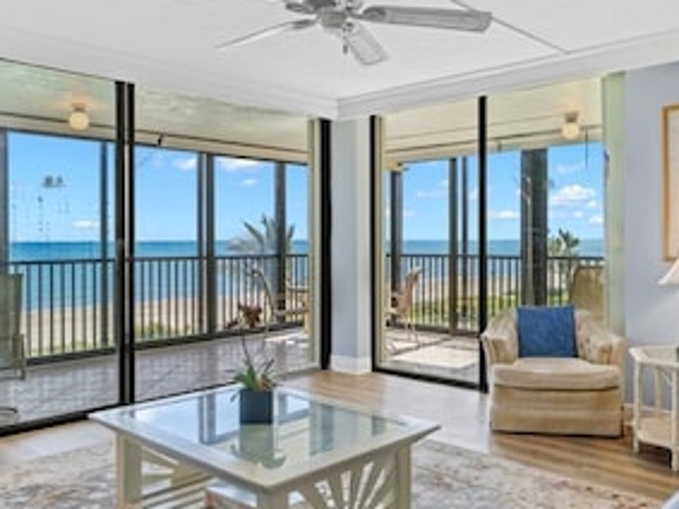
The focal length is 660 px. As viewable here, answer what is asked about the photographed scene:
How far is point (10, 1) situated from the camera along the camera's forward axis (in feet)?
11.3

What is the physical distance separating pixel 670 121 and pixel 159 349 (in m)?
4.90

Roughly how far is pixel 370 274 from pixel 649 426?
2.93 meters

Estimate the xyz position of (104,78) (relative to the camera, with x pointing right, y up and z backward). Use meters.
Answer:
(-1.57, 1.18, -4.51)

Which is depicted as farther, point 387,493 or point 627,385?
point 627,385

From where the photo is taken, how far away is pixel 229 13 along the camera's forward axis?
3634mm

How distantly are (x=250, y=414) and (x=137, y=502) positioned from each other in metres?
0.56

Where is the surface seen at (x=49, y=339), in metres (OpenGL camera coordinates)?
(-2.19, -0.65, -5.07)

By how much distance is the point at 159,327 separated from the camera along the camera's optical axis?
22.0 ft

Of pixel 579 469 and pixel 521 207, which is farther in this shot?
pixel 521 207

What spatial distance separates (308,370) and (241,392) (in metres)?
3.48

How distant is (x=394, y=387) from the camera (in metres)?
5.39

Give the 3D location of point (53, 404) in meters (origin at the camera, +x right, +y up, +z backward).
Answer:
(-1.95, -1.03, -4.57)

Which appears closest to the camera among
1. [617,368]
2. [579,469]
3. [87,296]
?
[579,469]

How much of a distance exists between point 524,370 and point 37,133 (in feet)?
11.4

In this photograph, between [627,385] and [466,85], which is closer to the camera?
[627,385]

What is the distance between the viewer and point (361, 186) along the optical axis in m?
6.03

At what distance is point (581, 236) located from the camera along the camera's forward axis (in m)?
5.11

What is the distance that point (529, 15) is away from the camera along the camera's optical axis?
142 inches

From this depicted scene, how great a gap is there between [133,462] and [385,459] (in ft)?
3.28

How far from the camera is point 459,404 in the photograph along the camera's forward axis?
15.8ft

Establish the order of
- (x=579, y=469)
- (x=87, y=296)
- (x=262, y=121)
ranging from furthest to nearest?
(x=262, y=121) > (x=87, y=296) > (x=579, y=469)

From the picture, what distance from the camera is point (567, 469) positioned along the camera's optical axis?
3.37m
